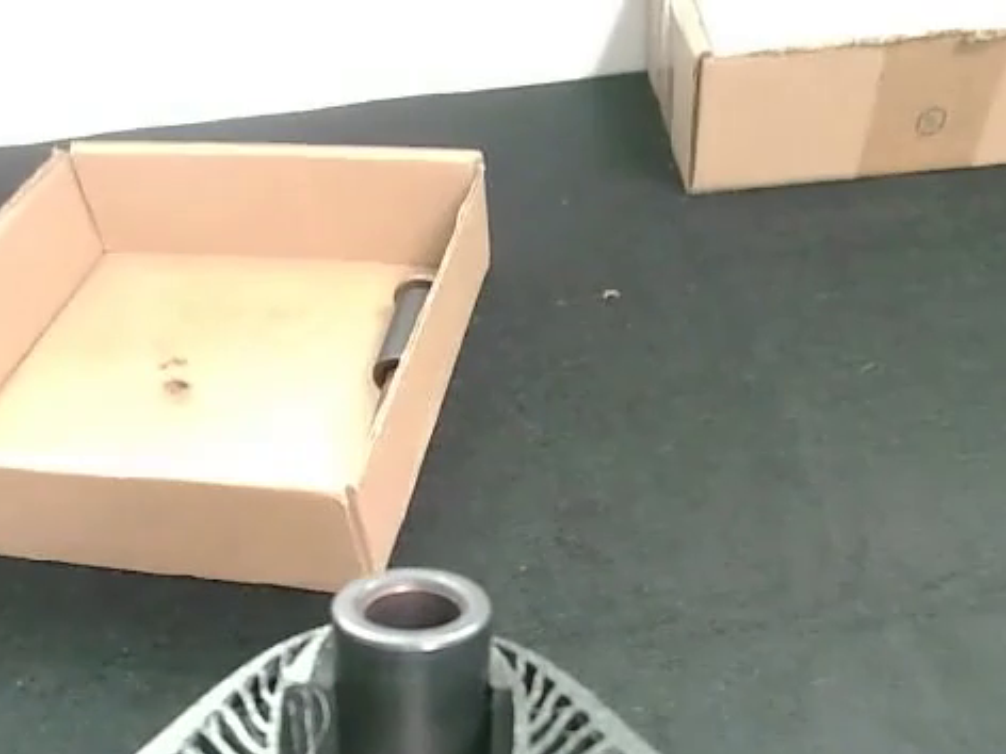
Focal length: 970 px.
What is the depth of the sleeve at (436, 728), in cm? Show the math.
Real size: about 1.9 cm
Edge pixels: (338, 731), (493, 727)
Size in the image = sqrt((493 - 338)^2 + (731 - 727)^2) = 155 px
Depth = focal length * real size / size in the image = 970 * 1.9 / 155 = 11.9 cm
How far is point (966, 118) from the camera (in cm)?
34.1
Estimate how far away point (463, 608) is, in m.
0.120
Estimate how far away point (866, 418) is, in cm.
27.9
